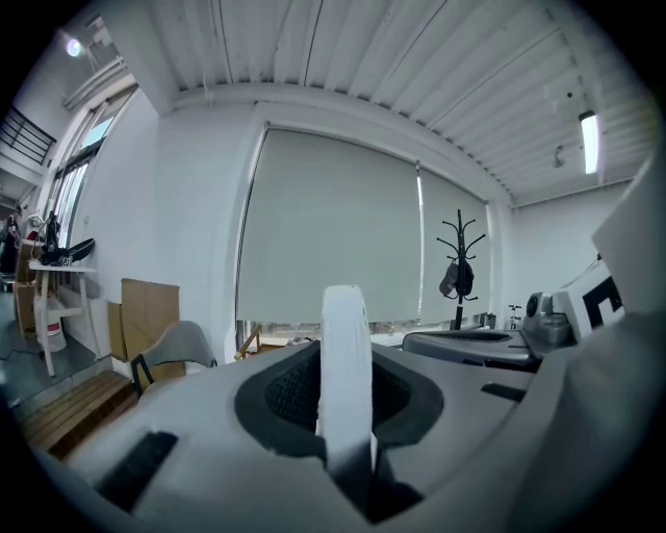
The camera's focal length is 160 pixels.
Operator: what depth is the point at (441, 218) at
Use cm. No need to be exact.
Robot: ~166 cm
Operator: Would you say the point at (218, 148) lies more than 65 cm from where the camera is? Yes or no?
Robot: yes
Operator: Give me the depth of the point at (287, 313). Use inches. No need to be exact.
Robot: ~48 in
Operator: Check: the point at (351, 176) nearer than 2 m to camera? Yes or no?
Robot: yes
